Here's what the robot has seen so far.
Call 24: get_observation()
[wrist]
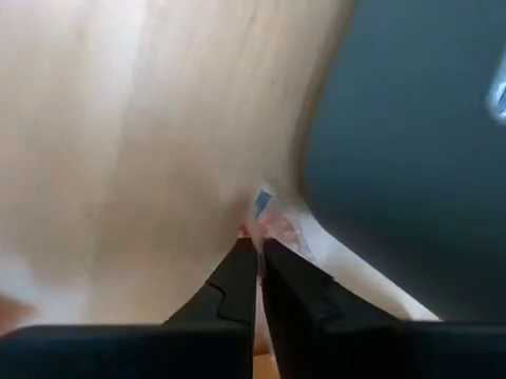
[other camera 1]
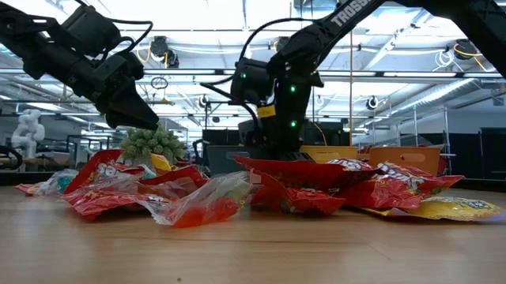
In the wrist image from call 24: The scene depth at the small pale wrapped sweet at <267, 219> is 118 millimetres.
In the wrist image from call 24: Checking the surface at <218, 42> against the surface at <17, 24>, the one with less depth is the surface at <17, 24>.
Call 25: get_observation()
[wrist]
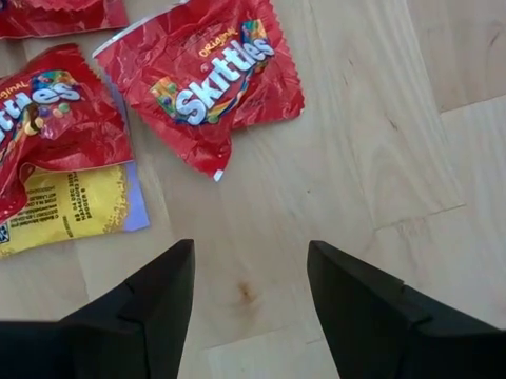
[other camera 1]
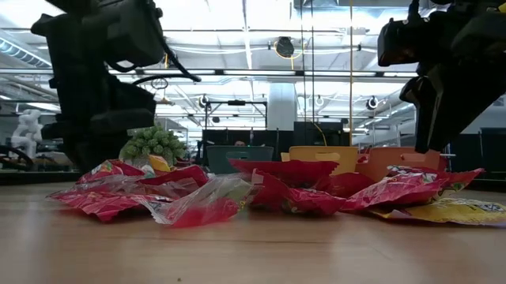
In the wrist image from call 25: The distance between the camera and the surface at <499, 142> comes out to 177 millimetres.
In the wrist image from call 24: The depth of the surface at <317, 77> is 113 millimetres.
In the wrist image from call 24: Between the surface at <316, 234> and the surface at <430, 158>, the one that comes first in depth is the surface at <430, 158>.
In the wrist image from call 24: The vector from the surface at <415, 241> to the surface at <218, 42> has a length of 67 millimetres.
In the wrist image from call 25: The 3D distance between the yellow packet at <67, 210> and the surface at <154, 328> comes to 104 millimetres.
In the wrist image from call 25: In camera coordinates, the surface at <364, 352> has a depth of 75 millimetres.
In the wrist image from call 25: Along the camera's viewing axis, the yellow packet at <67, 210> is 142 millimetres out.
